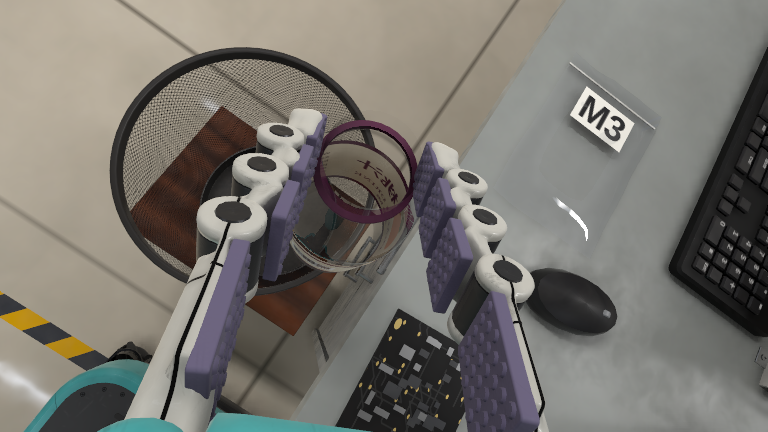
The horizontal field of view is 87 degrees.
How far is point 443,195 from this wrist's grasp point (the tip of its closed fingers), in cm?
3.3

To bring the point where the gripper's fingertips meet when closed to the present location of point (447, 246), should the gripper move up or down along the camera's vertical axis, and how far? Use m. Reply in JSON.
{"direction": "down", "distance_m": 0.024}

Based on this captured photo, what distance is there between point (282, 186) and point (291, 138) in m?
0.028

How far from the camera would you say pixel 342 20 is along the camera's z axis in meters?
1.256

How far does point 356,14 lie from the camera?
1269mm

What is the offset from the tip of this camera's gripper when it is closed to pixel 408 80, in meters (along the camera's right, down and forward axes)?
(0.082, -0.411, 1.121)

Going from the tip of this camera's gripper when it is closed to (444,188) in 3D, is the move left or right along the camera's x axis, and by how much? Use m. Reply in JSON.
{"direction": "right", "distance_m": 0.025}

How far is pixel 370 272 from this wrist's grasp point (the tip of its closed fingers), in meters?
0.705

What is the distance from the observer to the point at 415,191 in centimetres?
16.4

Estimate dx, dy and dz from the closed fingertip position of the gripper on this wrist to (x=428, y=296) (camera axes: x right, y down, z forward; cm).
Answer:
(4.9, 9.5, 24.9)

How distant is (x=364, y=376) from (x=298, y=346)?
0.770 metres

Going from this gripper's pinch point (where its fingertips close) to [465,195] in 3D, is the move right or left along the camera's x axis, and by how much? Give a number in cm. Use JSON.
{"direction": "right", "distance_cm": 3.2}

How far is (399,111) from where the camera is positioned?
1.248 meters

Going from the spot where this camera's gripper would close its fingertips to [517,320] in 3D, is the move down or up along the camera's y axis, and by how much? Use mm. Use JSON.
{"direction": "down", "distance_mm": 38}

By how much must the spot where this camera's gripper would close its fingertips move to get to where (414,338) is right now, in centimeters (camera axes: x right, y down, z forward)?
(3.4, 13.3, 23.8)

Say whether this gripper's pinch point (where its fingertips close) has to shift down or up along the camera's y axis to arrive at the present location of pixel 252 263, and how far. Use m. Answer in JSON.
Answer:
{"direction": "down", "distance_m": 0.026}

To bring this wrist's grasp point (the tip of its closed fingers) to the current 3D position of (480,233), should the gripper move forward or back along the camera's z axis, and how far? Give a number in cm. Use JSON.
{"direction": "back", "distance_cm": 3.4}

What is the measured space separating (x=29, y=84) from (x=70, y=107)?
114mm

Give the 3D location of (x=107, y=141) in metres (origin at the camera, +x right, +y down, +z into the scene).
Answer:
(-0.731, -0.197, 1.066)

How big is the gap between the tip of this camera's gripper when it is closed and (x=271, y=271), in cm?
5.8
